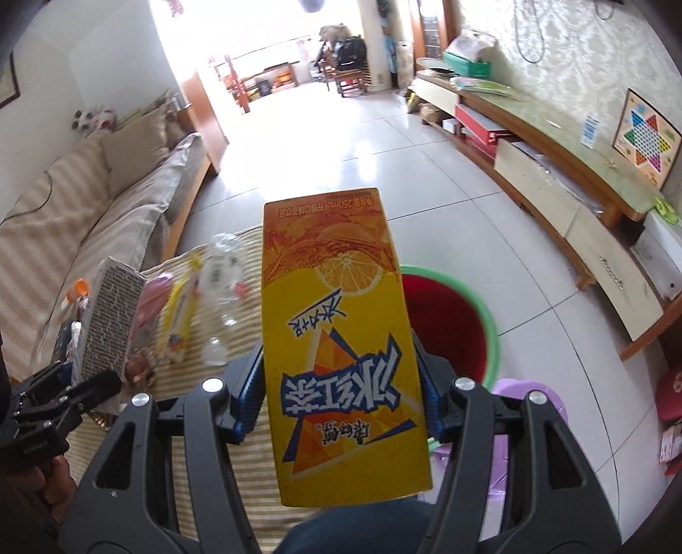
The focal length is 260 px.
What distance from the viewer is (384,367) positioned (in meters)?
0.085

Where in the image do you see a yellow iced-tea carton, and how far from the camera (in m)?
(341,341), 0.091 m

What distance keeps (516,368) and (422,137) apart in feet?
4.772

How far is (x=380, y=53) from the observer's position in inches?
82.29

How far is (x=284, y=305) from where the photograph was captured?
0.324ft

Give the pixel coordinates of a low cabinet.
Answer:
(567, 179)

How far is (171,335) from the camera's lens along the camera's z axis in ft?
0.856

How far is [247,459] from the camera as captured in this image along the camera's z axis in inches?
8.05

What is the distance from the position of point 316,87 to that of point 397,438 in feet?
13.308

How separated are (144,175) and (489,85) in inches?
75.39

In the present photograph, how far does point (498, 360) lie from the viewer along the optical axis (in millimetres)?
230

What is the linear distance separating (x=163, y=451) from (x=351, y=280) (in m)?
0.094

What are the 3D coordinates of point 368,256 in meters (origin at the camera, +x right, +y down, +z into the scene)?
(0.012, -0.004, 0.106)

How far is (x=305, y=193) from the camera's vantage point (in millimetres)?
1295

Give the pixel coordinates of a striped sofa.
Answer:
(85, 230)

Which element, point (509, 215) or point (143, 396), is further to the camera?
point (509, 215)

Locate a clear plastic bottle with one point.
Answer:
(222, 294)

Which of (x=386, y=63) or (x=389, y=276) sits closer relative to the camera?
(x=389, y=276)

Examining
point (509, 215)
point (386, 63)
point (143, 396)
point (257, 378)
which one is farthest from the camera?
point (386, 63)

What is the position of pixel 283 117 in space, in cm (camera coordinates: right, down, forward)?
(-57.7, -153.9, 233.7)

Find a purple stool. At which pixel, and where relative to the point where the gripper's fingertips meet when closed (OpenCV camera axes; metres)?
(500, 454), offset (0.284, 0.295, 0.178)

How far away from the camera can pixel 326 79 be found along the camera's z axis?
2.721m
